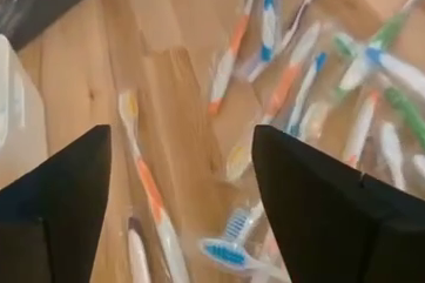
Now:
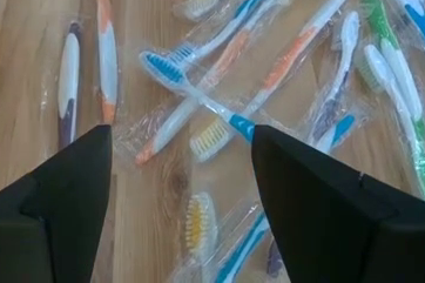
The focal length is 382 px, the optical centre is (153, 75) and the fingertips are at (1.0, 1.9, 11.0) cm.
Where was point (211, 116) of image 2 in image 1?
out of view
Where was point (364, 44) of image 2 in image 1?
[410, 155]
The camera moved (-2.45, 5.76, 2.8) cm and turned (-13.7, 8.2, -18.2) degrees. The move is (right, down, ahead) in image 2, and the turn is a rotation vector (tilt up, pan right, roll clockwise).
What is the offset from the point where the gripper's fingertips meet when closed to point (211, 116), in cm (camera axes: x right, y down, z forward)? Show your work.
Match in image 1: out of view, so can't triangulate
Depth ≈ 22.5 cm
Right of the camera = (x − centre x) × depth ÷ focal length = (211 − 153) × 22.5 ÷ 382 = 3.4 cm
Down from the camera = (y − centre y) × depth ÷ focal length = (116 − 75) × 22.5 ÷ 382 = 2.4 cm
From the fingertips = (right, down, depth) − fingertips = (3.4, 2.4, 22.5) − (1.0, 1.9, 11.0) = (2.4, 0.5, 11.5) cm
Is that point where the fingertips would close? no
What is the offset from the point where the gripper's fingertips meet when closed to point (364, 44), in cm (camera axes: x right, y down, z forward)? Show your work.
Match in image 1: (410, 155)
Lens distortion: small
With the camera's turn undone = (410, 155) rotated by (13.7, -8.2, 18.2) degrees = (310, 121)
Shift in y = 121 − 44 = 77 px
Pixels from centre = 121 − 75 = 46 px
Depth = (focal length × move down − pixels from centre × move ahead) ÷ shift = (382 × 5.76 − 46 × 2.8) ÷ 77 = (2200.32 − 128.8) ÷ 77 = 2071.52 ÷ 77 = 26.9 cm
Right of the camera = (x − centre x) × depth ÷ focal length = (364 − 153) × 26.9 ÷ 382 = 14.9 cm
Down from the camera = (y − centre y) × depth ÷ focal length = (44 − 75) × 26.9 ÷ 382 = -2.2 cm
From the fingertips = (right, down, depth) − fingertips = (14.9, -2.2, 26.9) − (1.0, 1.9, 11.0) = (13.9, -4.1, 15.9) cm
Is that point where the fingertips would close? no
